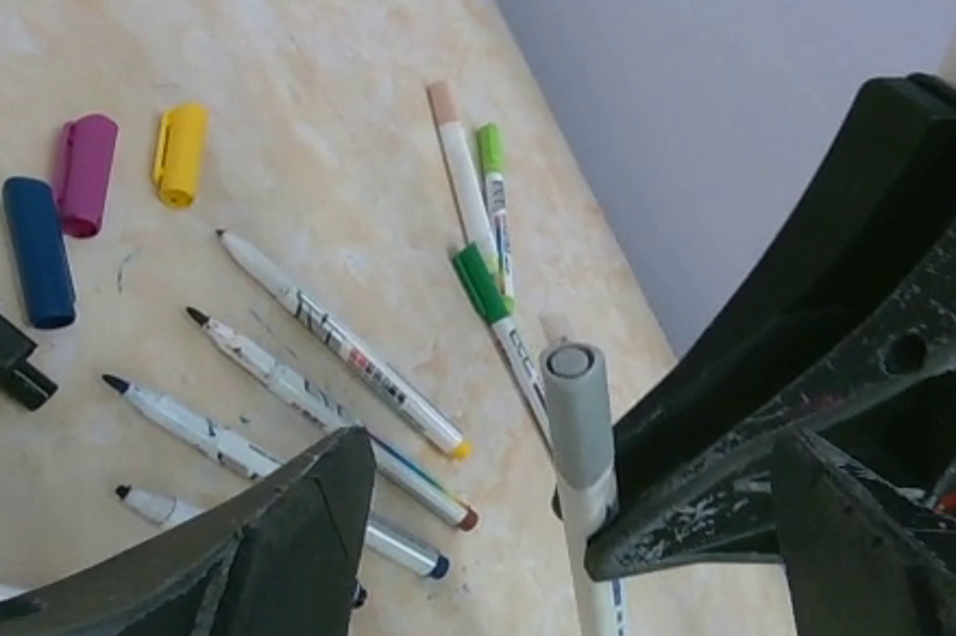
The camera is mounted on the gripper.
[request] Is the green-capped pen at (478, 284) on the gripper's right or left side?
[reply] left
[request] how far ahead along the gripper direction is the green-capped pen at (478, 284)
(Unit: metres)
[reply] 0.212
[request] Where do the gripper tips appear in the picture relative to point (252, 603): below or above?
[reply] above
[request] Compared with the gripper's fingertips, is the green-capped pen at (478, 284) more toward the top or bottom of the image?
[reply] top
